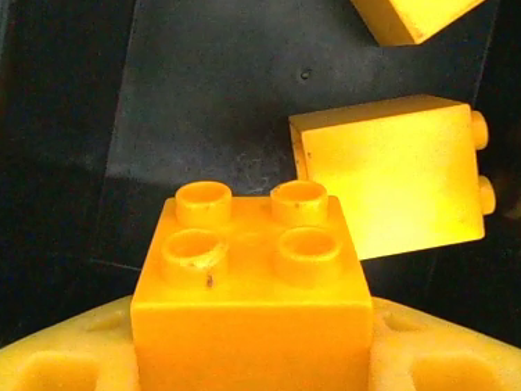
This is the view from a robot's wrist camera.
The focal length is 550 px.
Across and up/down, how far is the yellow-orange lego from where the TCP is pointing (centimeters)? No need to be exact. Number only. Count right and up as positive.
(0, 2)
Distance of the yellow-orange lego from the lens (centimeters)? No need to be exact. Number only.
7
